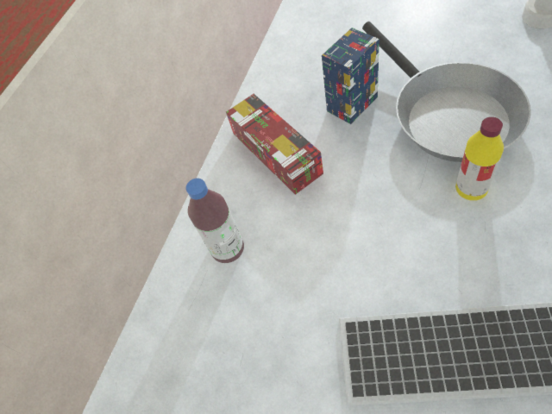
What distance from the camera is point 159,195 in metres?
1.26

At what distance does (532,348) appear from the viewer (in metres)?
0.71

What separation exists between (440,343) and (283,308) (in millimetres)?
250

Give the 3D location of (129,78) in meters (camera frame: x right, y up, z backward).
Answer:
(-0.312, 0.274, -1.053)

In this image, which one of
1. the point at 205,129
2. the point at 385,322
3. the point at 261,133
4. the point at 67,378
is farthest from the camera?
the point at 205,129

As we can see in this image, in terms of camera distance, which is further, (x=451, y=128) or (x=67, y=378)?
(x=67, y=378)

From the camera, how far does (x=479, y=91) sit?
3.255 feet

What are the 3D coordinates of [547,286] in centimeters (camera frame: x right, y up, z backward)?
(42.4, -12.5, -77.1)

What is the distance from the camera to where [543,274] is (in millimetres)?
781

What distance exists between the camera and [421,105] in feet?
3.27

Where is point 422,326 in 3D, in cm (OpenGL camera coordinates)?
(22.3, -18.2, -75.1)

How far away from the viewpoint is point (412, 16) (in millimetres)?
1146

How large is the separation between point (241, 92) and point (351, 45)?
0.29m

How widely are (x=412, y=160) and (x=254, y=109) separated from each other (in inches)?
12.71

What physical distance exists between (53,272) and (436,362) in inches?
27.86

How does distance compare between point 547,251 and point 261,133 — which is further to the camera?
point 261,133

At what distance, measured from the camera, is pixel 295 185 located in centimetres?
91.3

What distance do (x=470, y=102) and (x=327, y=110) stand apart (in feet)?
0.93

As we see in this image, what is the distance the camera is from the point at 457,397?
69.5cm

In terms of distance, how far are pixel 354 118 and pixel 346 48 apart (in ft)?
0.49

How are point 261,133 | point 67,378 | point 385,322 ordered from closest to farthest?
point 385,322
point 261,133
point 67,378

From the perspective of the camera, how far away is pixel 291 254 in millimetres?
869
